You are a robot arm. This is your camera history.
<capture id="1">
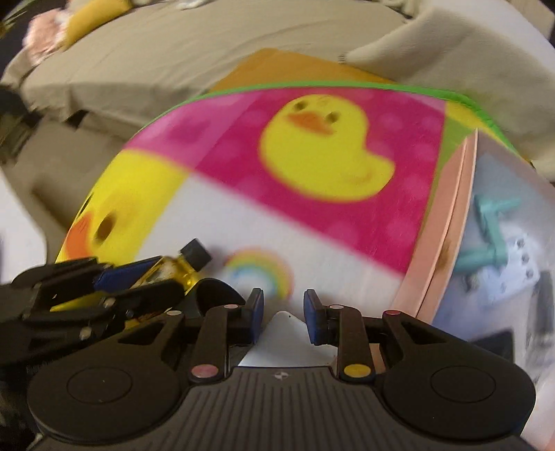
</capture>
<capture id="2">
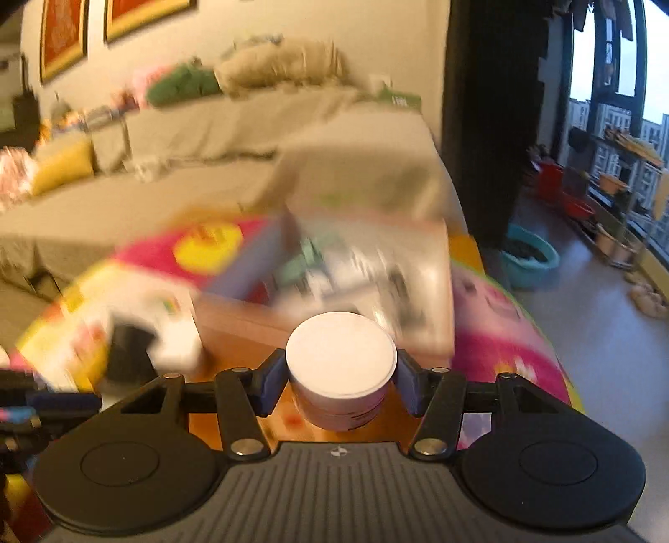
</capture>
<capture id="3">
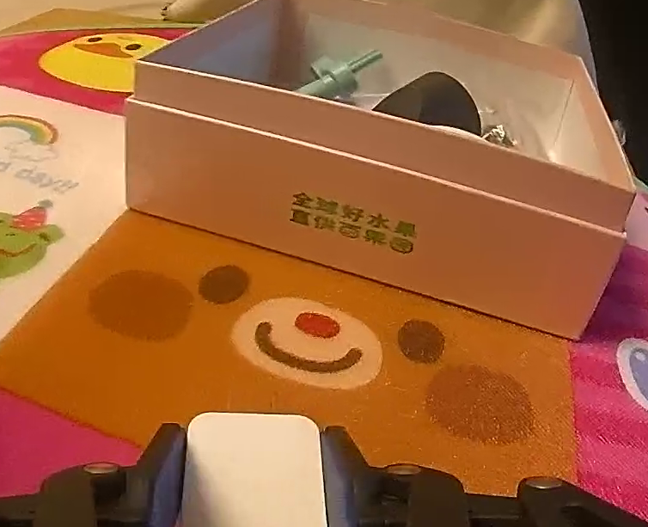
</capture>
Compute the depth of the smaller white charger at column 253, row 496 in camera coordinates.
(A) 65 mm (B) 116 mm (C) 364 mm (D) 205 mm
B
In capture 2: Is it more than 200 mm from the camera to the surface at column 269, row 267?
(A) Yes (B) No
A
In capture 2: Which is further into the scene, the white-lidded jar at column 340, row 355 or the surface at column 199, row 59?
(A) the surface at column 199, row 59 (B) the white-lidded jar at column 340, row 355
A
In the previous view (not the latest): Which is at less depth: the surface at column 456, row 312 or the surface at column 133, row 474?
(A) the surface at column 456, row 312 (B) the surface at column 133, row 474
B
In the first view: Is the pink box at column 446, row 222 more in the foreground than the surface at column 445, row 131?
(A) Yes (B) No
A
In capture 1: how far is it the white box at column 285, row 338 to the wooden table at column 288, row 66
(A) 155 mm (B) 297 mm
B
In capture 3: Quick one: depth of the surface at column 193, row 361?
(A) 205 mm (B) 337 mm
A
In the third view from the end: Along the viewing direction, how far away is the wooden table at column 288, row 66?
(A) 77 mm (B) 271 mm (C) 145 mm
B
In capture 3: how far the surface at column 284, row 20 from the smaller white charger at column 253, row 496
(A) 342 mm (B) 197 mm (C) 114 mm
A
